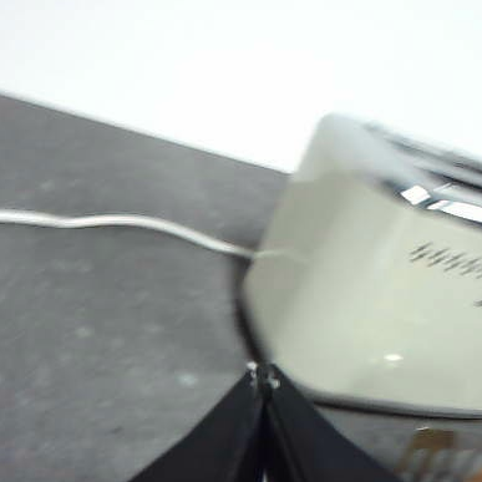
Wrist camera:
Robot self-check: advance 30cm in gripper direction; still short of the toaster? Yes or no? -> No
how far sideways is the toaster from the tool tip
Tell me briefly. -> Just about 9.9cm right.
